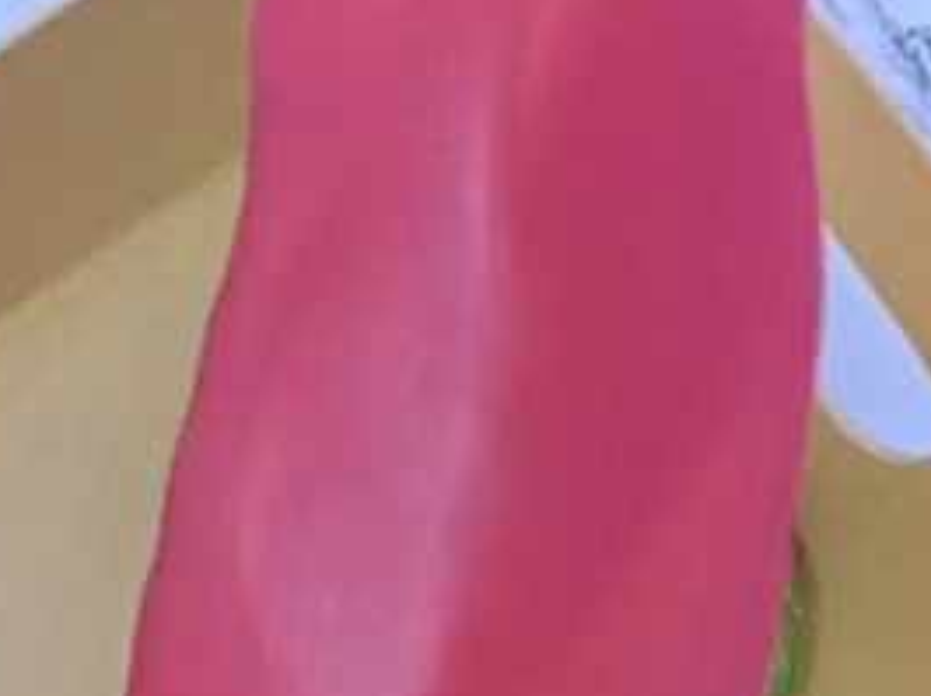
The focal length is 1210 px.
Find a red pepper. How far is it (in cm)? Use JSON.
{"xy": [463, 603], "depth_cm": 5.4}
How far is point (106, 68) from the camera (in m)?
0.173
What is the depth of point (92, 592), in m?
0.252
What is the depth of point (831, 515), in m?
0.245
